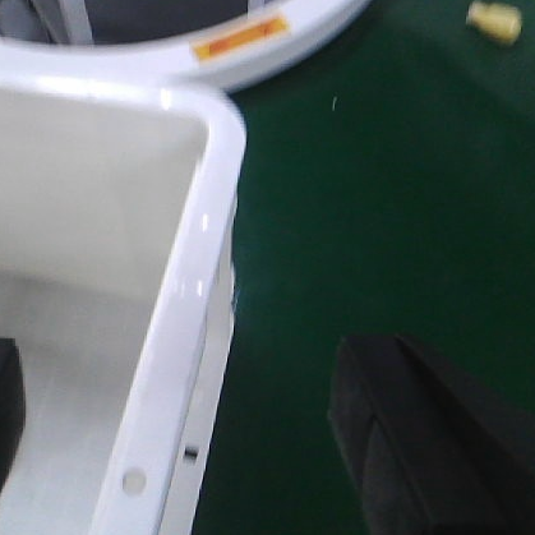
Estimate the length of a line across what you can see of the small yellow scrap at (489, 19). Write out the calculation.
True size ≈ 5.0 cm
Edge pixels: (468, 12), (521, 30)
Size in the image = √((521 - 468)² + (30 - 12)²) = 56 px
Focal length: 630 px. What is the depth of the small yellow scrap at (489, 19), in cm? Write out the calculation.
Depth = focal length · true size / size in the image = 630 · 5.0 / 56 = 56.2 cm
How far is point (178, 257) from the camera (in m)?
0.213
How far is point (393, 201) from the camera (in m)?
0.493
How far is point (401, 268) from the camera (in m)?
0.461
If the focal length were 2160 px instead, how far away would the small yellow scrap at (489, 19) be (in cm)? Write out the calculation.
Depth = focal length · true size / size in the image = 2160 · 5.0 / 56 = 192.9 cm
